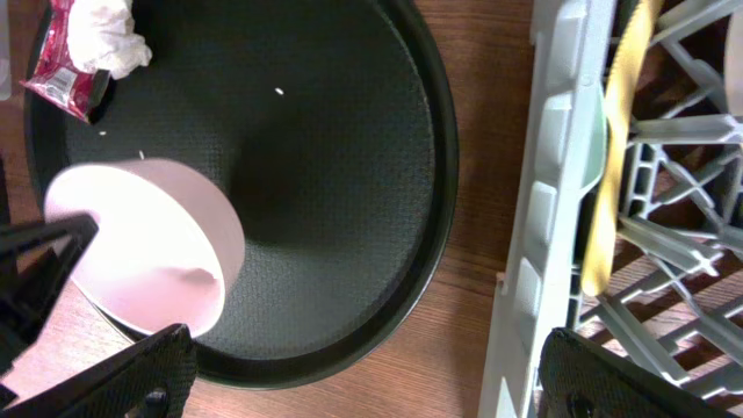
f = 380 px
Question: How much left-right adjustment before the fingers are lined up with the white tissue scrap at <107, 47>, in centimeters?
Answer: left 19

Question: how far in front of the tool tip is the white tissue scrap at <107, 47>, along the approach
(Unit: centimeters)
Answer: 22

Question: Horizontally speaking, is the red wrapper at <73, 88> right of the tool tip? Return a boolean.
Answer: false

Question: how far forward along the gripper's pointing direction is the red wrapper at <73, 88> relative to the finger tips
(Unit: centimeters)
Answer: 24

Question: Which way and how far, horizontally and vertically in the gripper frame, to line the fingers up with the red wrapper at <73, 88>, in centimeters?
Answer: left 24; up 3

